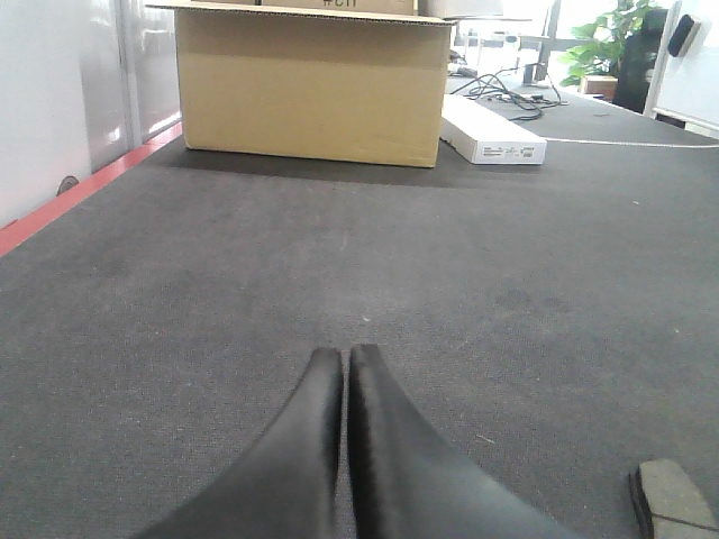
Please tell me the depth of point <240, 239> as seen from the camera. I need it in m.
0.637 metres
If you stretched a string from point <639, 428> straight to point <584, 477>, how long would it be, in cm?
7.2 centimetres
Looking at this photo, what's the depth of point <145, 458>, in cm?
32.8 centimetres
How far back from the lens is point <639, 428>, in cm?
37.5 centimetres
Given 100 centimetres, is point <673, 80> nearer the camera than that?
no
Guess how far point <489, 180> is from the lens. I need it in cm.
93.5 centimetres
